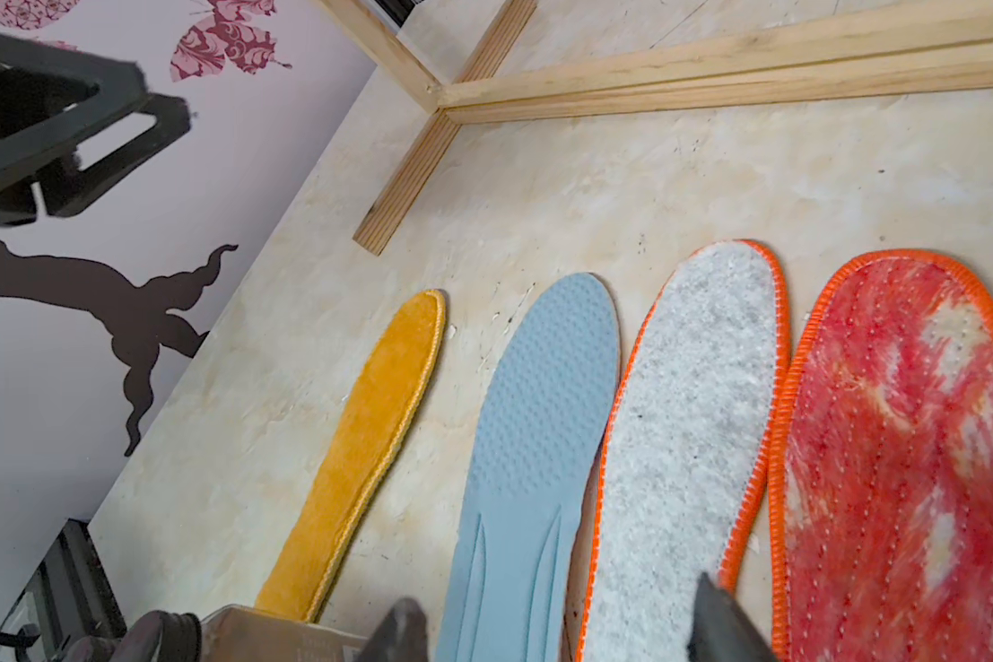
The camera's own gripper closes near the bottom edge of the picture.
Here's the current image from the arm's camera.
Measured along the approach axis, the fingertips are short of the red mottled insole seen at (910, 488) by 7.5 cm.
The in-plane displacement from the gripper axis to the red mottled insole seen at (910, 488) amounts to 10.6 cm to the right and 4.5 cm down.
